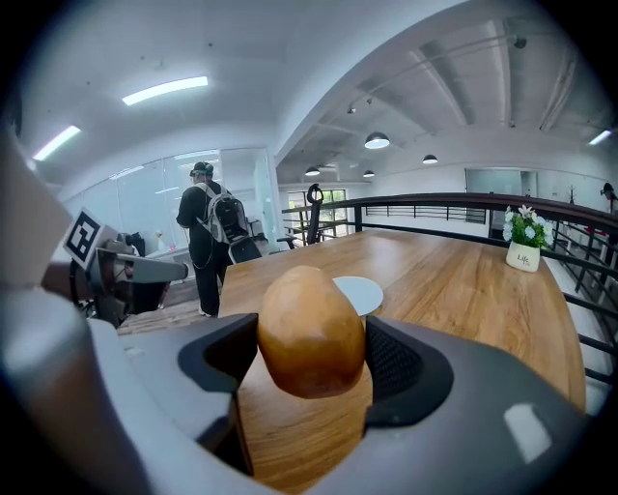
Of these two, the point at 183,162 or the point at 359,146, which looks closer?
the point at 183,162

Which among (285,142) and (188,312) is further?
(285,142)

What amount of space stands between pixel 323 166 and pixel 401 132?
113.42 inches

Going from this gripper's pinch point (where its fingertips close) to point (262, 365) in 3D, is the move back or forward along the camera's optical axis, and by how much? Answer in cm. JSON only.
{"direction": "forward", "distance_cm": 7.4}

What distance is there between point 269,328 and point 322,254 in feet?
1.828

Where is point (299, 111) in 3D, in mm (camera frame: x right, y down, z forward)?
(-138, -1834, 1574)

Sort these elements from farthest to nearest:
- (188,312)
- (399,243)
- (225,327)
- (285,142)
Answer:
1. (285,142)
2. (188,312)
3. (399,243)
4. (225,327)

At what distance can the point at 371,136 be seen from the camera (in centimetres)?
221.7

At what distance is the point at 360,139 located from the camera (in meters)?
3.880

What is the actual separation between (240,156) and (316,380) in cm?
367.9

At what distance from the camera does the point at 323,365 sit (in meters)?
0.063

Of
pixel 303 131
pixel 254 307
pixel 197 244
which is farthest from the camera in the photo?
pixel 303 131

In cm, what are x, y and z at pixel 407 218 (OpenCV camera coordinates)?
(373.0, -102.5, 489.8)

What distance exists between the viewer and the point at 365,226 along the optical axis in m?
1.256

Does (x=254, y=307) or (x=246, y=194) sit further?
(x=246, y=194)

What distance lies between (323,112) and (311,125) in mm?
323

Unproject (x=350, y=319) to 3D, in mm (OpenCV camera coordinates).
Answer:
(23, 42, 76)

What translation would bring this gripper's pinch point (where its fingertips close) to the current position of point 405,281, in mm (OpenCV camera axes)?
(256, 41, 230)

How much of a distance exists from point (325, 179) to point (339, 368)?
5.864 m

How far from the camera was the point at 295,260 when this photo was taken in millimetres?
604

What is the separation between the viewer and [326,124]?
313.1 cm

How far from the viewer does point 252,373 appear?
0.548 feet

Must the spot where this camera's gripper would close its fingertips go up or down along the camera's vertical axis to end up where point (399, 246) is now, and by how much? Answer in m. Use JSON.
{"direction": "up", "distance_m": 0.052}

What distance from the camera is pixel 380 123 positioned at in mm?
3033

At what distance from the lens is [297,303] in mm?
78

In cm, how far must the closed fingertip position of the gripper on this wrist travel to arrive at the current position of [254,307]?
27.1

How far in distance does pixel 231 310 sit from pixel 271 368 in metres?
0.316
